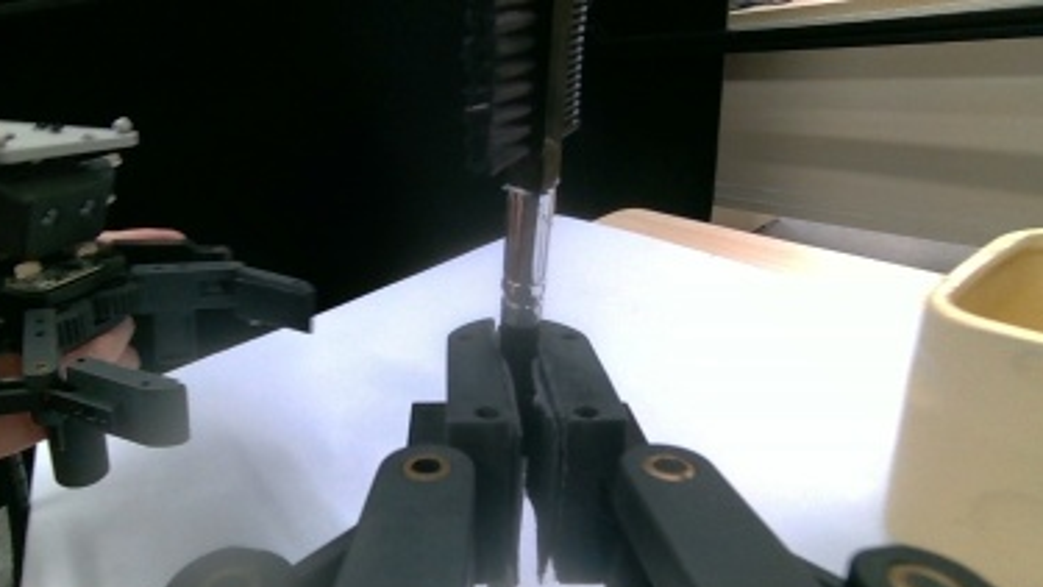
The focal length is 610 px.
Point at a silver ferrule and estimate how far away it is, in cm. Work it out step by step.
Pixel: (529, 204)
Edge pixels: (524, 324), (531, 193)
Size in the image = sqrt((531 - 524)^2 + (324 - 193)^2) = 131 px
Real size: about 2.0 cm
Depth = focal length * real size / size in the image = 610 * 2.0 / 131 = 9.3 cm
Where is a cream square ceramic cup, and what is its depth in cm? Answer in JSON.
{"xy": [972, 465], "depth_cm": 18.4}
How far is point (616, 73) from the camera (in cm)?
120.1
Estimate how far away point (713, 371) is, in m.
0.349
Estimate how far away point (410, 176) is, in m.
1.151
